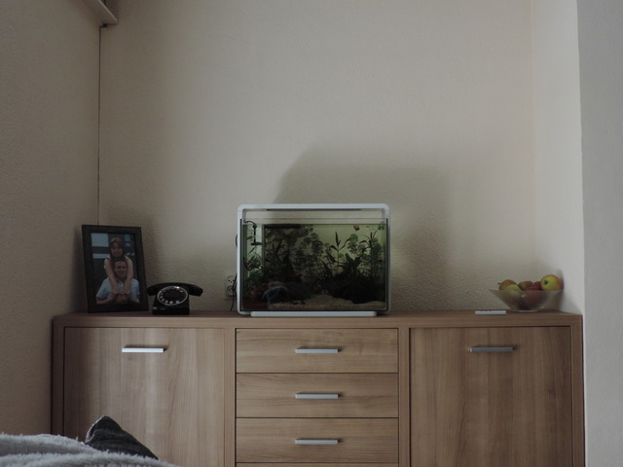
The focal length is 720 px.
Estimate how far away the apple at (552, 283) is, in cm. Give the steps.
Edge pixels: (540, 282), (562, 282)
Real span across the line of sight ≈ 9.2 cm
Apparent span = 562 - 540 = 22 px
Distance = focal length * real span / apparent span = 720 * 9.2 / 22 = 301.1 cm
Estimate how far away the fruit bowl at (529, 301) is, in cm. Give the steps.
Edge pixels: (490, 291), (561, 292)
Real span across the line of sight ≈ 28.7 cm
Apparent span = sqrt((561 - 490)^2 + (292 - 291)^2) = 71 px
Distance = focal length * real span / apparent span = 720 * 28.7 / 71 = 291.0 cm
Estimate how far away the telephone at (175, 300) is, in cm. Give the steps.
Edge pixels: (146, 291), (203, 291)
Real span across the line of sight ≈ 22.9 cm
Apparent span = 203 - 146 = 57 px
Distance = focal length * real span / apparent span = 720 * 22.9 / 57 = 289.3 cm
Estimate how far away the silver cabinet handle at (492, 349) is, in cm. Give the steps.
Edge pixels: (468, 349), (515, 349)
Real span across the line of sight ≈ 17.2 cm
Apparent span = 515 - 468 = 47 px
Distance = focal length * real span / apparent span = 720 * 17.2 / 47 = 263.5 cm
